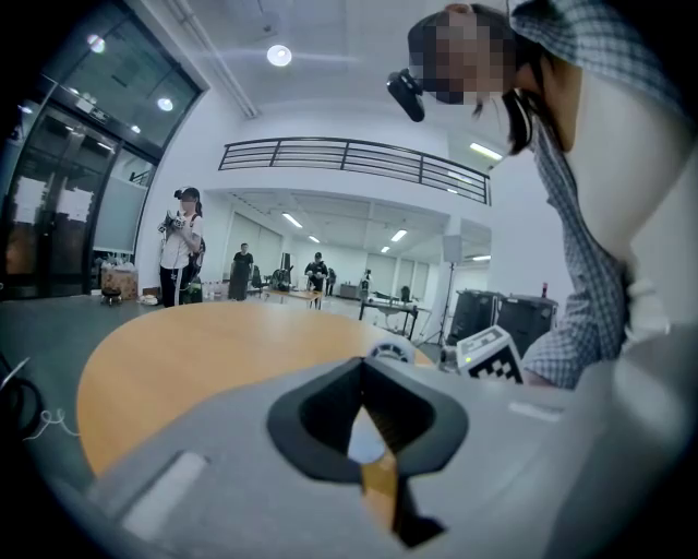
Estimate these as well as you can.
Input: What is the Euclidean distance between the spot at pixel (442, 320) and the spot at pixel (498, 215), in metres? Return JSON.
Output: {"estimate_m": 1.92}
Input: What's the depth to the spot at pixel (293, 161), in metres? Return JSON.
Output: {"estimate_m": 2.46}
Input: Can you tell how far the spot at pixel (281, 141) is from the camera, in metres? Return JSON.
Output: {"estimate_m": 2.40}
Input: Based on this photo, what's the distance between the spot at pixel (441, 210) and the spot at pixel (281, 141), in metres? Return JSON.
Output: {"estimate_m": 3.06}
